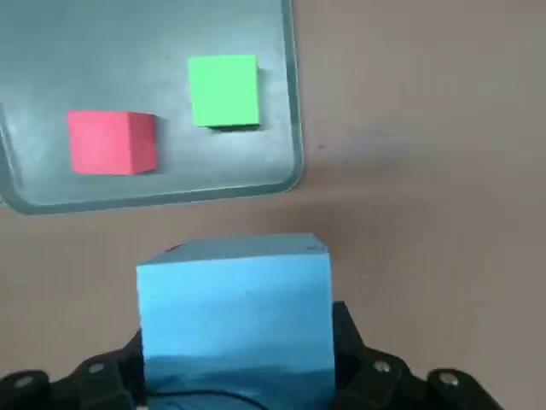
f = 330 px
Comparing the point at (162,315) and the point at (209,172), the smaller distance from the camera belongs to the point at (162,315).
From the lens, the point at (403,104) is about thirty-six centimetres away.
The distance between the lens and the point at (468,205) is thirty-eight centimetres.
distance from the point at (468,205) to the point at (403,104) is roughly fourteen centimetres
The Euclidean distance from the point at (209,172) to the point at (173,373) measures twenty-nine centimetres.
